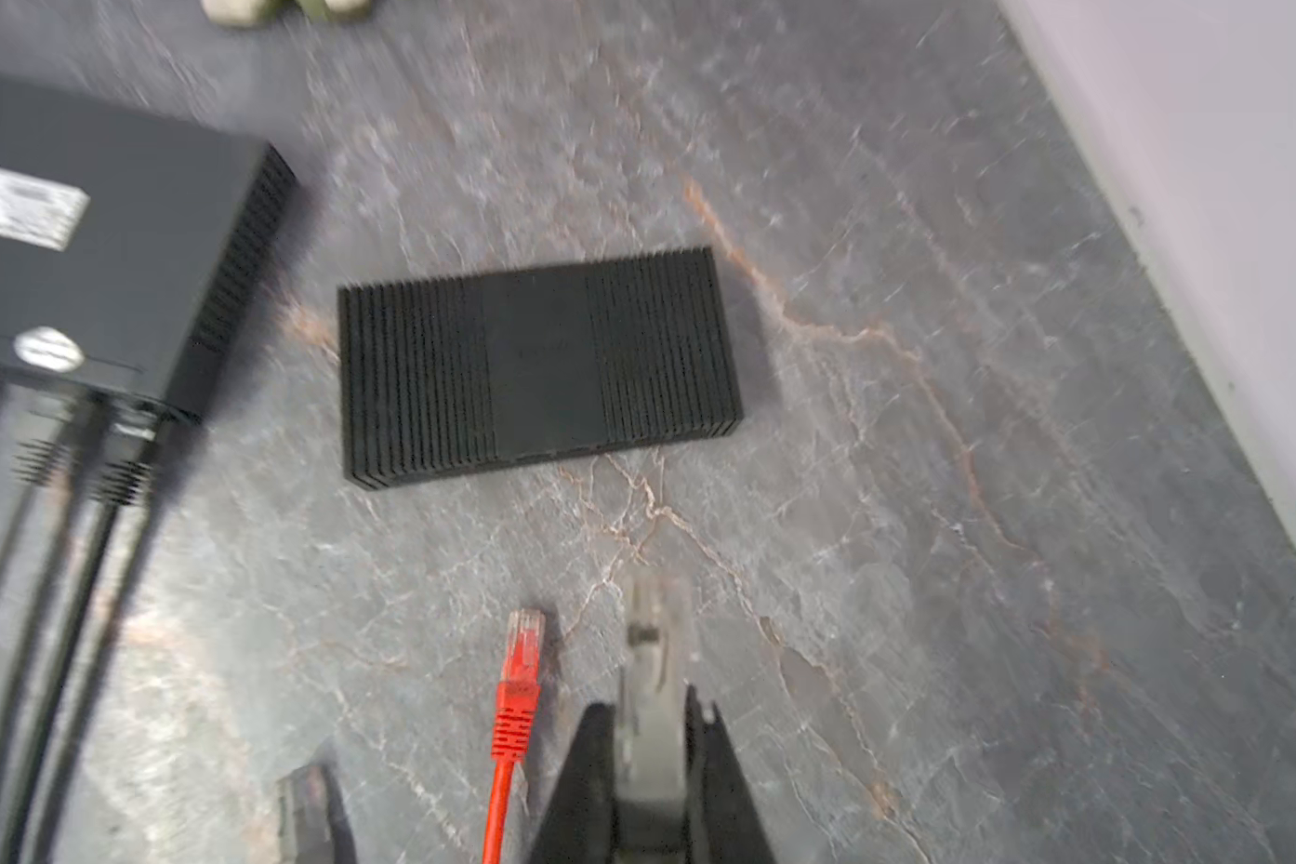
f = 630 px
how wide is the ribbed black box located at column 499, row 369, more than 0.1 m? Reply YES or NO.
NO
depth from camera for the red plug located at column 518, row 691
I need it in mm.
Estimated at 211 mm.
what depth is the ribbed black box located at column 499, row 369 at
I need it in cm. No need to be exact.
22 cm from the camera.
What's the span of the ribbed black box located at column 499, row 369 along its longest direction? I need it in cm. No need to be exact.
14 cm or so.
